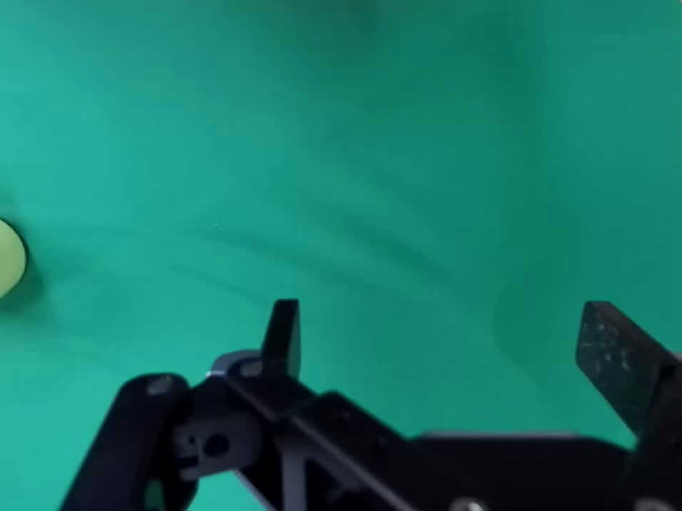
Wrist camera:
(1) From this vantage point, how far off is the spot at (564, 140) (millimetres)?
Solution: About 576 millimetres
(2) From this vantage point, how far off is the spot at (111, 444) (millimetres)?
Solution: About 91 millimetres
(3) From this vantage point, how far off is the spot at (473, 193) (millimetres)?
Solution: About 576 millimetres
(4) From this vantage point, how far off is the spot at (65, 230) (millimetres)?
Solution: About 518 millimetres
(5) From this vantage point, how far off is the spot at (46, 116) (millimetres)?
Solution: About 488 millimetres
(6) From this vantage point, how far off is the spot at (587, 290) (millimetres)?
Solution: About 636 millimetres
